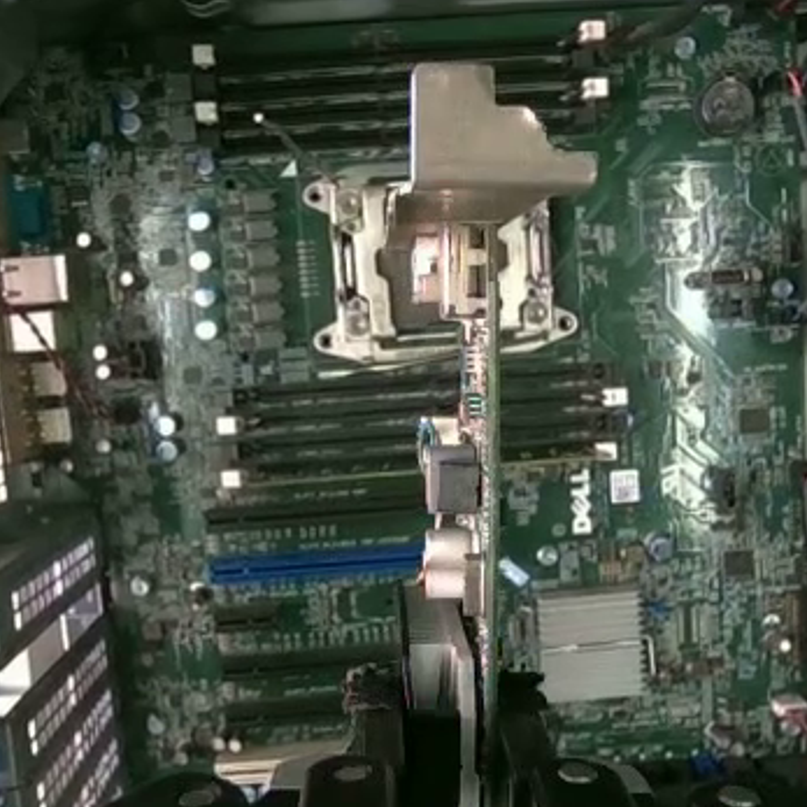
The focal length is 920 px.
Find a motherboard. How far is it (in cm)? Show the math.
Location: (240, 359)
Edge pixels: (12, 407), (802, 379)
Apparent size = sqrt((802 - 12)**2 + (407 - 379)**2) = 790 px
True size ~ 30.7 cm
Distance from the camera = focal length * true size / apparent size = 920 * 30.7 / 790 = 35.8 cm
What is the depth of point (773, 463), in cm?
37.0
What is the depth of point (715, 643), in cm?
37.7
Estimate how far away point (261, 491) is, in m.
0.36
